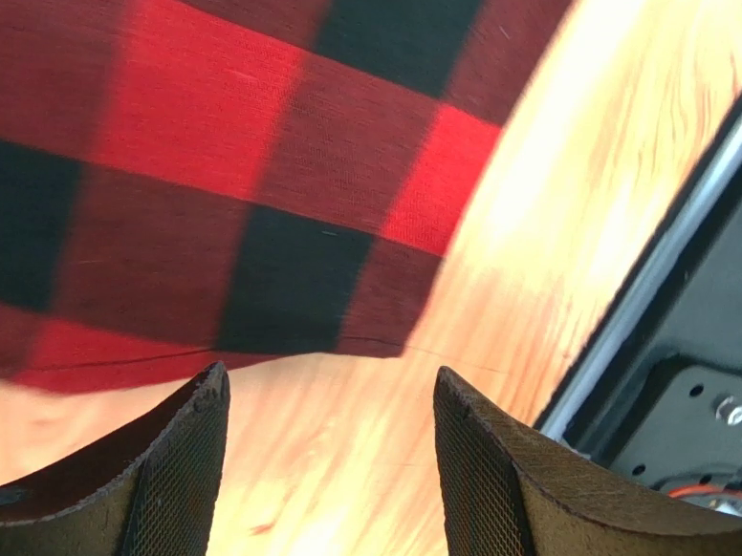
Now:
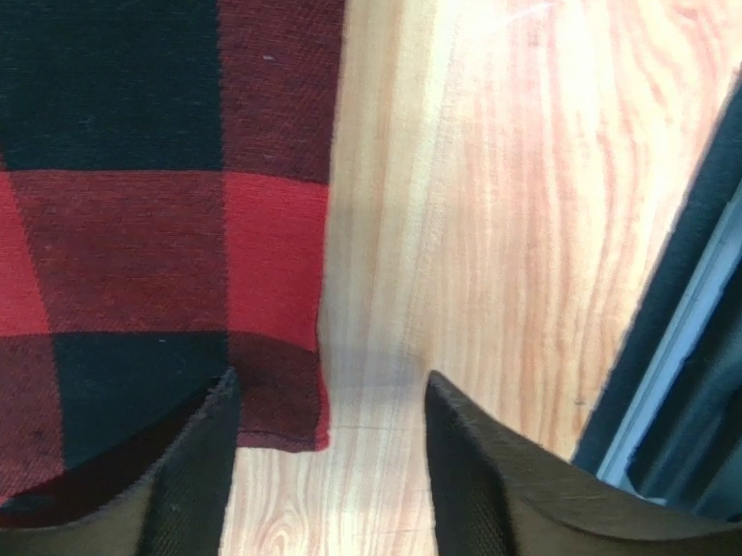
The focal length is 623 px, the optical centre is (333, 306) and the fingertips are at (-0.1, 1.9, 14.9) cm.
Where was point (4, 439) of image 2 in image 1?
[170, 289]
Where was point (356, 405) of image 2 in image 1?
[427, 327]
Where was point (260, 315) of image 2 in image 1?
[410, 221]
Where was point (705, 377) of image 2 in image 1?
[641, 350]
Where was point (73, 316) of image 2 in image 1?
[274, 189]
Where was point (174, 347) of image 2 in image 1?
[333, 241]
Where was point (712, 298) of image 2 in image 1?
[655, 292]
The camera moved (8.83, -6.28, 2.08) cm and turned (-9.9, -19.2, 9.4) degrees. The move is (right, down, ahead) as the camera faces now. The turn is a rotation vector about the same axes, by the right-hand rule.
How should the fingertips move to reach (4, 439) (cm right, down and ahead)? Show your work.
Match in image 1: (170, 289)
Lens distortion: small
With the camera's turn undone = (170, 289) rotated by (9.9, 19.2, -9.4) degrees = (372, 191)
Shift in x = 372 - 4 = 368 px
Pixels from centre = 372 - 333 = 39 px
Depth = (focal length * move right - pixels from centre * move ahead) / shift = (623 * 8.83 - 39 * 2.08) / 368 = (5501.09 - 81.12) / 368 = 5419.97 / 368 = 14.7 cm
Right of the camera ~ -7.9 cm
Down from the camera ~ 3.2 cm
From the fingertips = (right, down, depth) - fingertips = (-7.9, 3.2, 14.7) - (-0.1, 1.9, 14.9) = (-7.8, 1.3, -0.2) cm
Would closing now pinch that exact spot? no
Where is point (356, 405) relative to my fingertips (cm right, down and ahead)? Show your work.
Match in image 1: (427, 327)
Lens distortion: small
With the camera's turn undone = (427, 327) rotated by (9.9, 19.2, -9.4) degrees = (656, 178)
Shift in x = 656 - 356 = 300 px
Pixels from centre = 656 - 333 = 323 px
Depth = (focal length * move right - pixels from centre * move ahead) / shift = (623 * 8.83 - 323 * 2.08) / 300 = (5501.09 - 671.84) / 300 = 4829.25 / 300 = 16.1 cm
Right of the camera = (x - centre x) * depth / focal length = (356 - 333) * 16.1 / 623 = 0.6 cm
Down from the camera = (y - centre y) * depth / focal length = (405 - 306) * 16.1 / 623 = 2.6 cm
From the fingertips = (right, down, depth) - fingertips = (0.6, 2.6, 16.1) - (-0.1, 1.9, 14.9) = (0.7, 0.7, 1.2) cm
Would closing now pinch that exact spot? maybe
